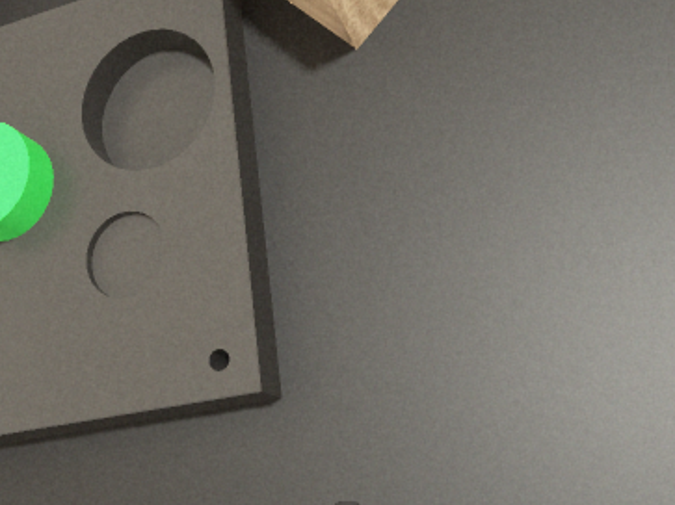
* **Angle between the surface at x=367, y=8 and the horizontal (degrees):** 90
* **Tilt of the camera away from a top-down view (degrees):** 23
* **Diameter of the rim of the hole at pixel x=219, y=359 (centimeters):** 0.7
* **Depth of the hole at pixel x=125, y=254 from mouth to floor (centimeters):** 0.3
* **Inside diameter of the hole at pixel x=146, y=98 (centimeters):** 5.0
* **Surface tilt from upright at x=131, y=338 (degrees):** 90
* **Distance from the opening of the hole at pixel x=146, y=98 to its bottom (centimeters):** 1.3
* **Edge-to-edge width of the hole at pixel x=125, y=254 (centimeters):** 2.9
